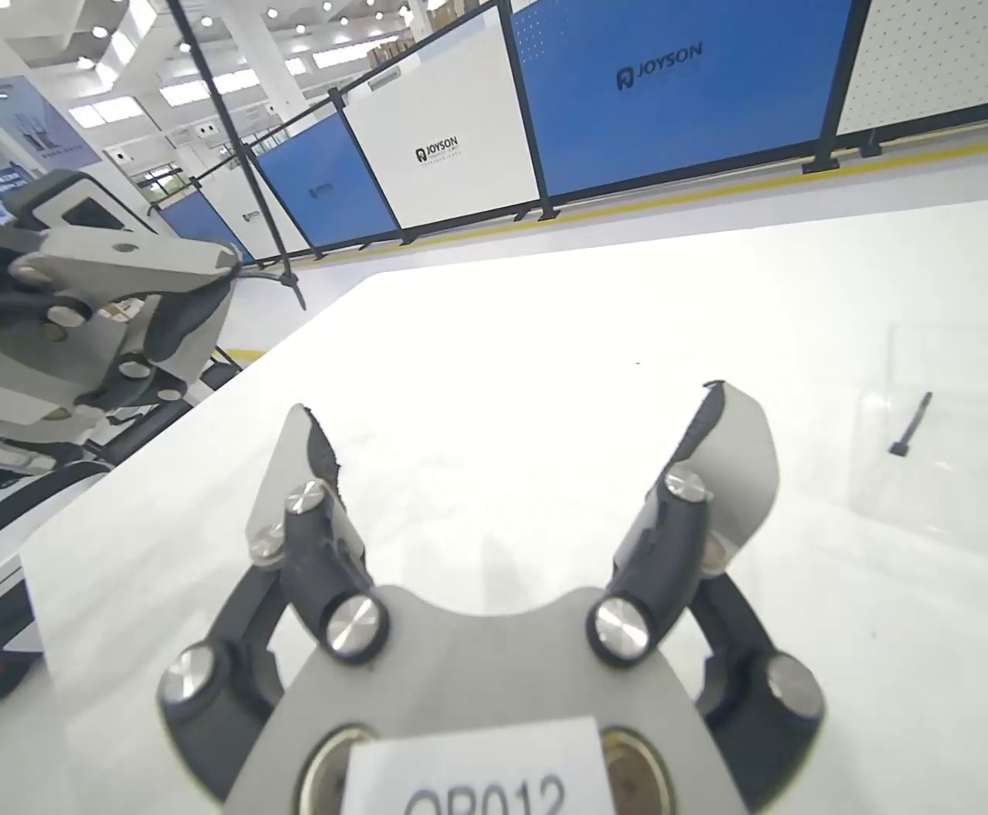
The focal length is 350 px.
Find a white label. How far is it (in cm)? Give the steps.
Pixel: (546, 768)
Opposite edges: (349, 766), (603, 766)
Apparent size = 603 - 349 = 254 px
True size ≈ 3.3 cm
Distance from the camera = focal length * true size / apparent size = 350 * 3.3 / 254 = 4.5 cm
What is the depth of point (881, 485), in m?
0.17
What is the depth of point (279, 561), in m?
0.08
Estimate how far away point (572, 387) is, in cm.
28.6
